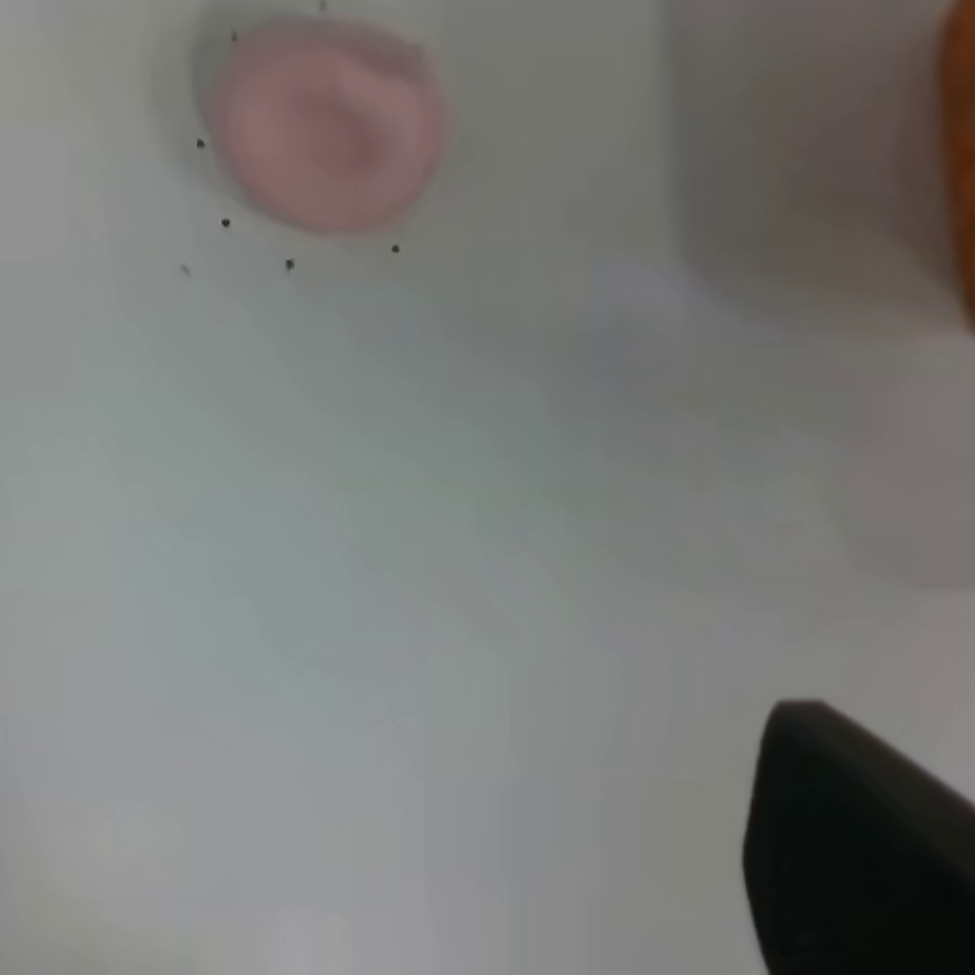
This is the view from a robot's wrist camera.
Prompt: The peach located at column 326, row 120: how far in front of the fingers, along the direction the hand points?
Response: 12.5 inches.

